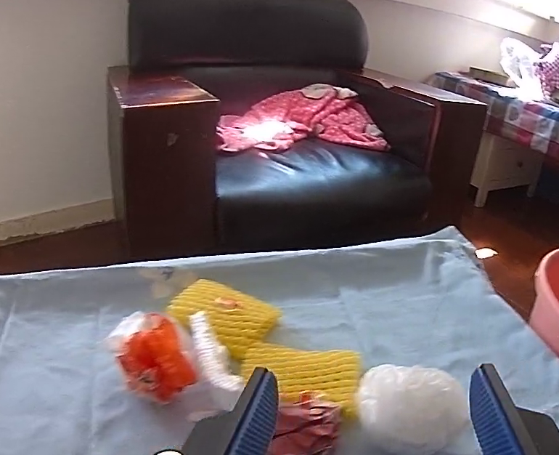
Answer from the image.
Prompt: Which sits in front relative to the camera, the white crumpled ball at x=414, y=410 or the light blue cloth at x=40, y=410?
a: the light blue cloth b: the white crumpled ball
Response: b

Prompt: Where along the depth axis is the red crumpled wrapper at x=305, y=428, counting from the camera?
a: 4.2 centimetres b: 13.1 centimetres c: 7.4 centimetres d: 23.1 centimetres
Response: d

Prompt: Who's closer to the camera, the black armchair at x=272, y=119 or the spot at pixel x=324, y=246?
a: the spot at pixel x=324, y=246 b: the black armchair at x=272, y=119
Response: a

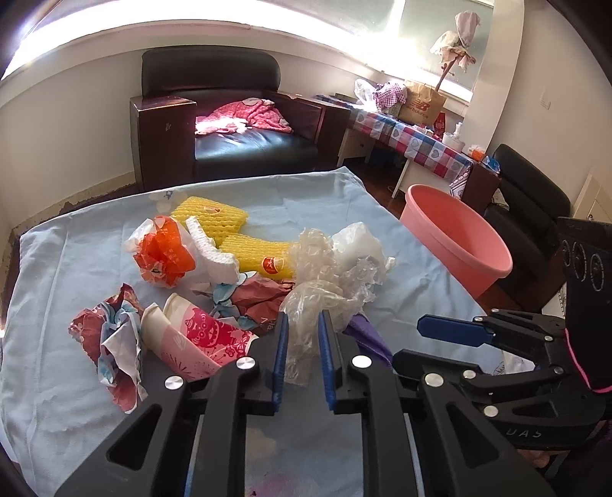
Prompt: Which sits in front relative to the camera, the orange plastic bag at x=165, y=252 or the spot at pixel x=243, y=146?
a: the spot at pixel x=243, y=146 b: the orange plastic bag at x=165, y=252
Response: b

Prompt: Where along the depth axis is the spot at pixel x=308, y=217, counting from the camera?
a: 48.4 centimetres b: 10.7 centimetres c: 17.6 centimetres d: 29.2 centimetres
Response: d

Prompt: Who's closer to the camera, the dark armchair at x=214, y=114 or the crushed pink paper cup at x=199, y=336?
a: the crushed pink paper cup b: the dark armchair
Response: a

